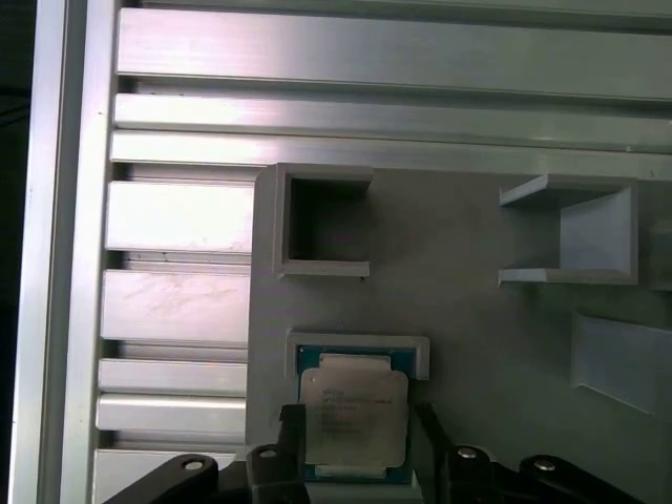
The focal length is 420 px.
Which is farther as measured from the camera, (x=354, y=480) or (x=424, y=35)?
(x=424, y=35)

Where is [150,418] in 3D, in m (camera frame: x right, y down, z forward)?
(-0.082, 0.072, 0.185)

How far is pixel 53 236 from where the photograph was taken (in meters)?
0.185

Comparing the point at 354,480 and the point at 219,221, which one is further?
the point at 219,221

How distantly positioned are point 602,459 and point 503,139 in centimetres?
14.9

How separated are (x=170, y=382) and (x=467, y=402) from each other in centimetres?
13.1

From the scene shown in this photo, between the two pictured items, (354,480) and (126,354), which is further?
(126,354)

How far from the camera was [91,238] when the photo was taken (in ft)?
0.610

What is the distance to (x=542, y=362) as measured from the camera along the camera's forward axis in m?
0.181

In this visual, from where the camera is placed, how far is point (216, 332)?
0.609 ft

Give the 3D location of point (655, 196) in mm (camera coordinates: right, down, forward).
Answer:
(145, -27, 185)

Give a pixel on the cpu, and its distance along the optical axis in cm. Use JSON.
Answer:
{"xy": [354, 415], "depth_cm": 16.2}

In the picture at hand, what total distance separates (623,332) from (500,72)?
4.85 inches

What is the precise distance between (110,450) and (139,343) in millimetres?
49

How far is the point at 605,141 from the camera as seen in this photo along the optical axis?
0.192 m

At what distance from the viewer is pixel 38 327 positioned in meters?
0.184

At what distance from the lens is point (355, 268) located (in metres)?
0.142

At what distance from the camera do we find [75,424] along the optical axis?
0.183 meters
